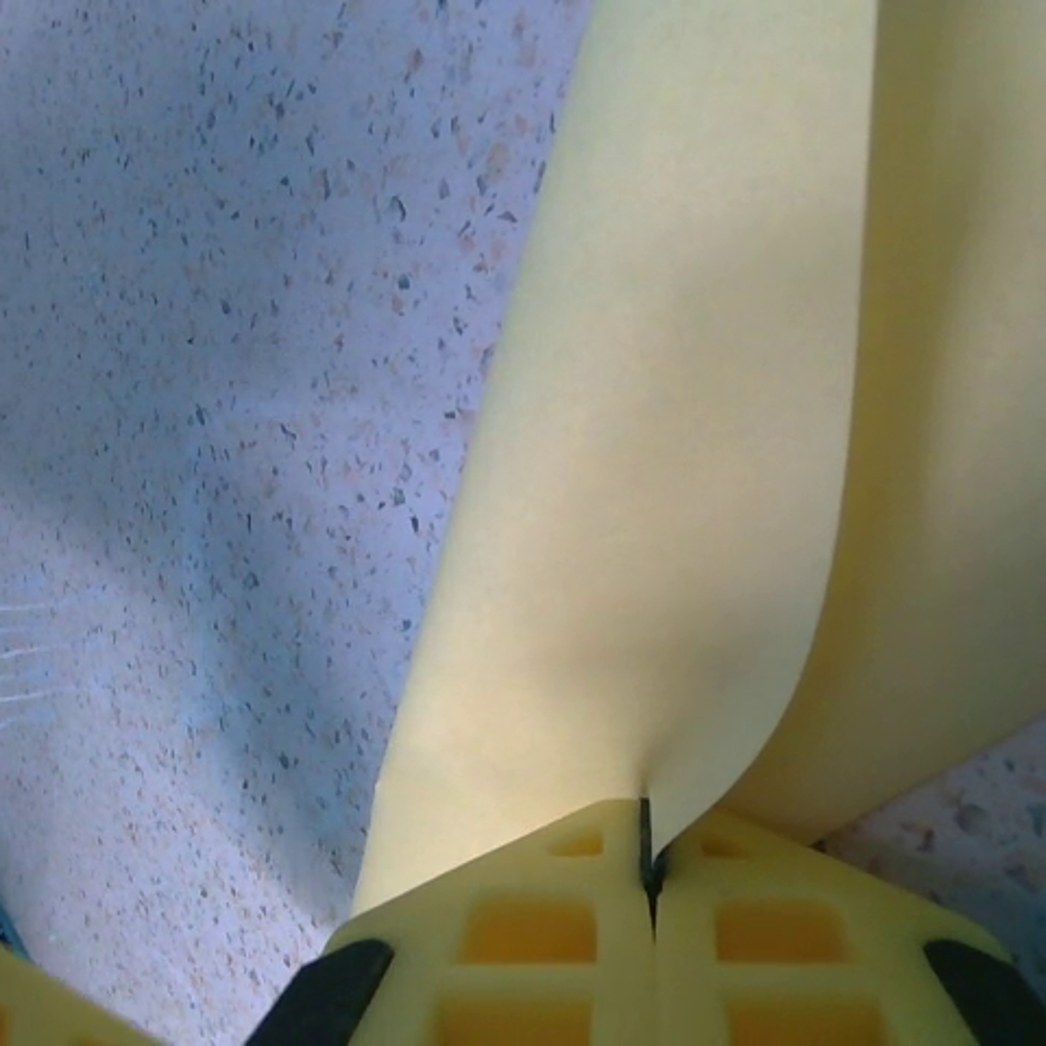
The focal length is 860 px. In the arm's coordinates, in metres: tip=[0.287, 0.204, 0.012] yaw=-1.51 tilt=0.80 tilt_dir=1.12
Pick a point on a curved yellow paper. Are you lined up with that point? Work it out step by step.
Curved yellow paper: at (613, 643)
Going straight down, the gripper lands at: (690, 830)
Offset right in the picture: about -0.005 m
Offset up in the picture: about 0.022 m
Picture right, in the arm's axes = (cos(yaw), sin(yaw)) = (cos(-1.51), sin(-1.51)) = (0.061, -0.998)
Picture up, in the arm's axes = (-sin(yaw), cos(yaw)) = (0.998, 0.061)
Move = offset right * picture right + offset up * picture up = -0.005 * (0.061, -0.998) + 0.022 * (0.998, 0.061) = (0.022, 0.006) m
New position = tip + move = (0.287, 0.204) + (0.022, 0.006) = (0.309, 0.210) m
Length of the move = sqrt(0.022^2 + 0.006^2) = 0.023 m
Lined up (within 0.02 m)? 0.023 >= 0.02, so no
